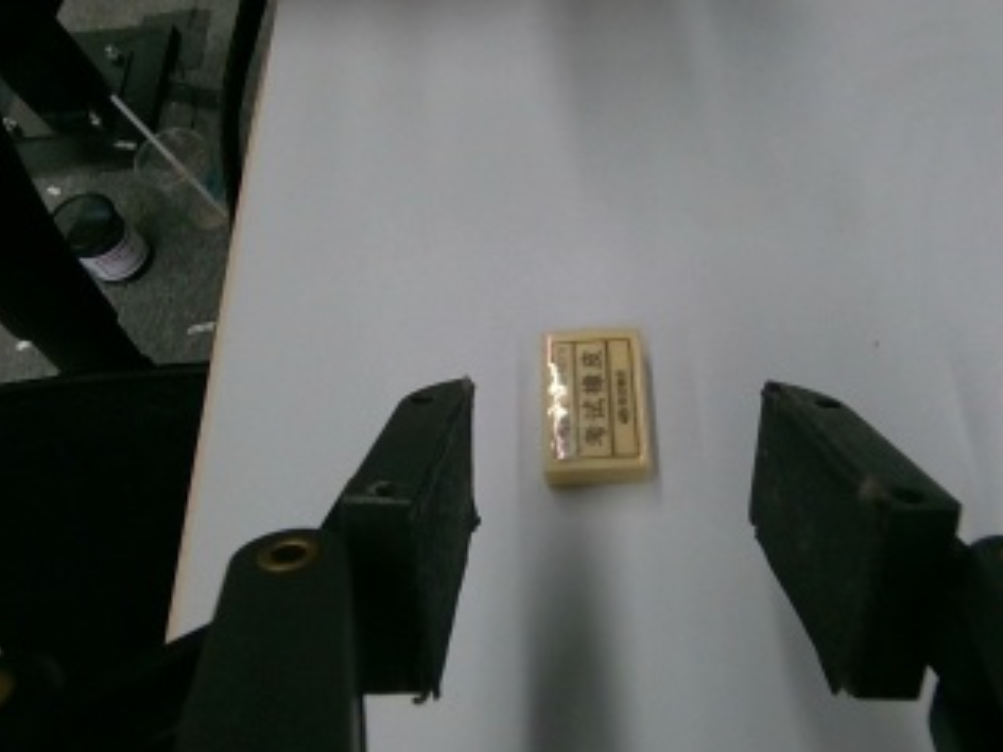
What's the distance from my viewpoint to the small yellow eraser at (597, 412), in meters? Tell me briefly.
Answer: Looking through the camera, the small yellow eraser at (597, 412) is about 0.149 meters away.
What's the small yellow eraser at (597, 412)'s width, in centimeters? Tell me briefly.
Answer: Side to side, the width of the small yellow eraser at (597, 412) is about 2.1 centimeters.
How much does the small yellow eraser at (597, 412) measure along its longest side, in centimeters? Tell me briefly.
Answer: Taking its longest dimension, the small yellow eraser at (597, 412) measures about 3.4 centimeters.
